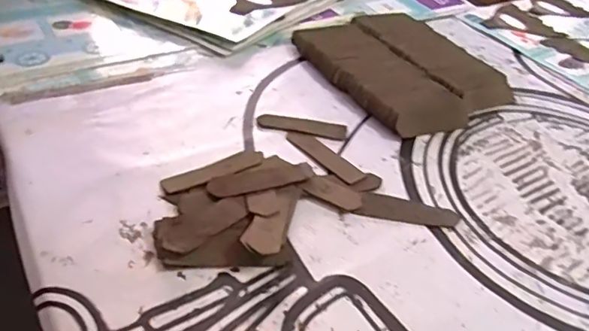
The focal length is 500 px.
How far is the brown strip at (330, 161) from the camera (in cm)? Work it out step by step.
Opposite edges: (291, 132), (358, 181)
True size ≈ 8.8 cm
Apparent size = √((358 − 291)² + (181 − 132)²) = 83 px
Depth = focal length × true size ÷ apparent size = 500 × 8.8 ÷ 83 = 53.0 cm
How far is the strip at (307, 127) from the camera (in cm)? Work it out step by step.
Opposite edges: (256, 118), (346, 134)
True size ≈ 10.4 cm
Apparent size = √((346 − 256)² + (134 − 118)²) = 91 px
Depth = focal length × true size ÷ apparent size = 500 × 10.4 ÷ 91 = 57.1 cm
